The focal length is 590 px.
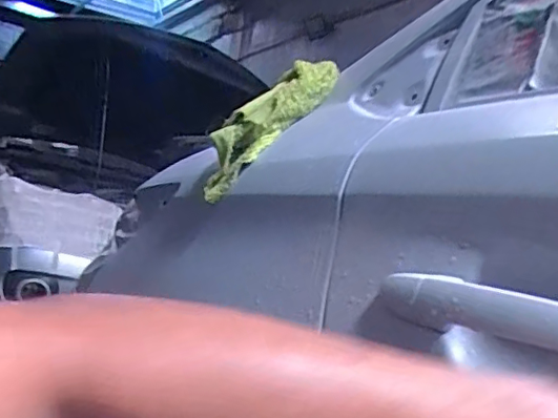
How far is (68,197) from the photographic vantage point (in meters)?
1.897

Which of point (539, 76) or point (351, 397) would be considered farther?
point (539, 76)

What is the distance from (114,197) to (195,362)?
1953 millimetres

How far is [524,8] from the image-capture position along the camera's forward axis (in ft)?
1.796

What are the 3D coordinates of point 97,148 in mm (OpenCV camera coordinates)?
(-741, -246, 2393)

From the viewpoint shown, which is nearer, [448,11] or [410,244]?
[410,244]

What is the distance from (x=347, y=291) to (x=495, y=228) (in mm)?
142

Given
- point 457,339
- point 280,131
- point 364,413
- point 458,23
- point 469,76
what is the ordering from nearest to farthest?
point 364,413
point 457,339
point 469,76
point 458,23
point 280,131

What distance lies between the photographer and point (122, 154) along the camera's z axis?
269.5 centimetres

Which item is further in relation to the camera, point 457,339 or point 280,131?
point 280,131

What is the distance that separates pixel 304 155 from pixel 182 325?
409mm

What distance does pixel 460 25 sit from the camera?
62.7cm

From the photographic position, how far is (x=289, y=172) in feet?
2.183

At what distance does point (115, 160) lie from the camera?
2.700m

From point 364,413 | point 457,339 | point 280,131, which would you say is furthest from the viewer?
point 280,131

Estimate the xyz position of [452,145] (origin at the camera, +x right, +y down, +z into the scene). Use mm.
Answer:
(144, -53, 489)

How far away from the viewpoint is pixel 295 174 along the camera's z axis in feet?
2.136

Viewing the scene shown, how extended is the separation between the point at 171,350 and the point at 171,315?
0.066 ft

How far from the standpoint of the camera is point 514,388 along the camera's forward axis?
0.288 metres

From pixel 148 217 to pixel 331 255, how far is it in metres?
0.498

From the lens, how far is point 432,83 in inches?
23.91

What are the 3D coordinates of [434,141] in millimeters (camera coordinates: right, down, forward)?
(134, -58, 509)

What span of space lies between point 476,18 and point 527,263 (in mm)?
318
